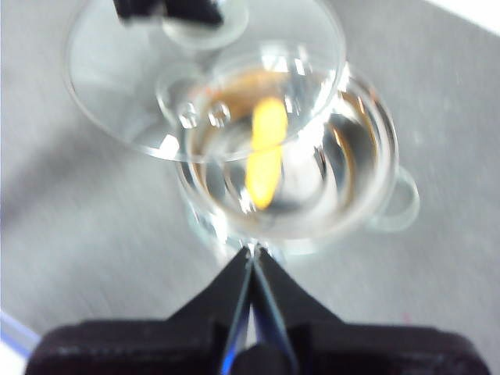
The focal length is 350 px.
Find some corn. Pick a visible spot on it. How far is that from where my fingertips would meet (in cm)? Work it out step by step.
Where the fingertips would meet: pixel (259, 270), depth ~ 12.3 cm
Corn: pixel (266, 153), depth ~ 41.0 cm
Ahead = object depth - fingertip depth = 41.0 - 12.3 = 28.7 cm
Right of the fingertips ~ 1.1 cm
Down from the fingertips ~ -6.8 cm
Distance = sqrt(ahead**2 + right**2 + down**2) = sqrt(28.7**2 + 1.1**2 + (-6.8)**2) = 29.5 cm
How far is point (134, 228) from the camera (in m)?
0.460
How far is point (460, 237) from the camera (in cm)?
48.5
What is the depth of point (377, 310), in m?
0.449
